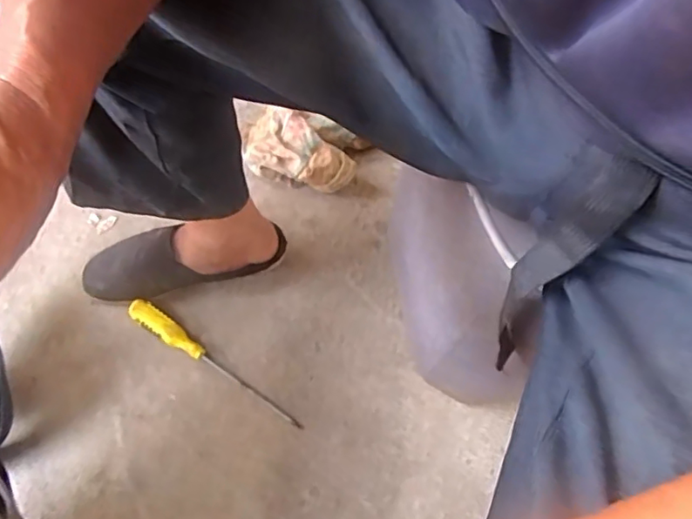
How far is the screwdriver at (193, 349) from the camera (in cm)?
69.0
